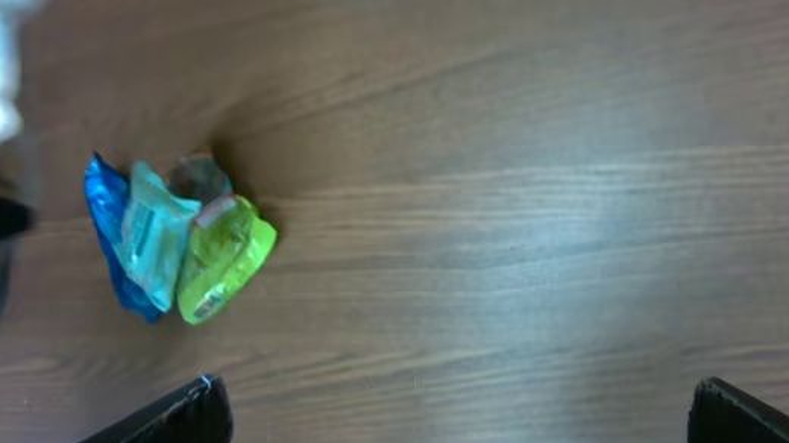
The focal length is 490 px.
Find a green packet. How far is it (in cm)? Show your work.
Position in the image: (229, 238)
Edges: (177, 299), (256, 210)
Size in the image = sqrt((256 - 177)**2 + (299 - 210)**2) = 119 px
Actual size ~ 12.1 cm
Depth = focal length * actual size / size in the image = 490 * 12.1 / 119 = 49.8 cm
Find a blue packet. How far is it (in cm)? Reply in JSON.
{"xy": [105, 184], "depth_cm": 52.7}
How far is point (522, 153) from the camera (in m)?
0.461
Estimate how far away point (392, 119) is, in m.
0.499
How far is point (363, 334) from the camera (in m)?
0.480
